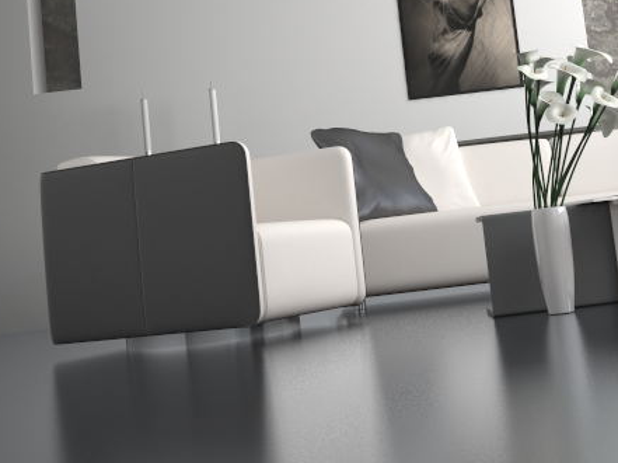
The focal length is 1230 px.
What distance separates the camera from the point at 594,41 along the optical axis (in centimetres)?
798

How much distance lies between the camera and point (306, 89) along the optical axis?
7897mm

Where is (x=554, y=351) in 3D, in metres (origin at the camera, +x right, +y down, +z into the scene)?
(0.50, 0.24, 2.55)

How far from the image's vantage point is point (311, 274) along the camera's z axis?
4424 mm

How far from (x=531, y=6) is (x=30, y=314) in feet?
12.2

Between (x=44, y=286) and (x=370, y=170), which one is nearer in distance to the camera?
(x=370, y=170)

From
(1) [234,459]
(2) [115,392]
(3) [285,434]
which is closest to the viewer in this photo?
(1) [234,459]

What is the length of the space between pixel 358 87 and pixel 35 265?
2313mm

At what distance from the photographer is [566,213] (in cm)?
364

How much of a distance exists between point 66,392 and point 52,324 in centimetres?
154

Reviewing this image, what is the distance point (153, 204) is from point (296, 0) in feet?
12.7

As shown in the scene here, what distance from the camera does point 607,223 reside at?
3824 millimetres

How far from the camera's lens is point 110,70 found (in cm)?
803

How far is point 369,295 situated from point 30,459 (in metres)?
3.54

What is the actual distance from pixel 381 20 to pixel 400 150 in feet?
7.34

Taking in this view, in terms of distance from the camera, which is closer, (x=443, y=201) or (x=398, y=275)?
(x=398, y=275)

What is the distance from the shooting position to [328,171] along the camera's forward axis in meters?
4.77

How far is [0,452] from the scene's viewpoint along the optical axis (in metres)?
2.06

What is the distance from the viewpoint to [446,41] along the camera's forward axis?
7799 millimetres

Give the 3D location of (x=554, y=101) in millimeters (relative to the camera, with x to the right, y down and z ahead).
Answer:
(711, -373, 3525)

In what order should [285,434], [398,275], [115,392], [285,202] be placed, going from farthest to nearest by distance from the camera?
[398,275] → [285,202] → [115,392] → [285,434]

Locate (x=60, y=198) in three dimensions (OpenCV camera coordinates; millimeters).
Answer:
(-877, -125, 4519)
